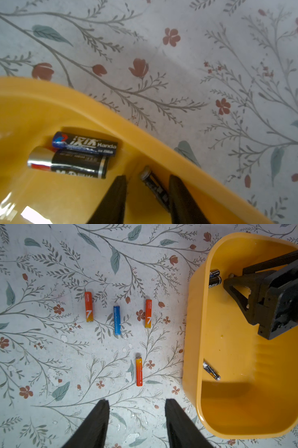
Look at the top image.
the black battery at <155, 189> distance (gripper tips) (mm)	9
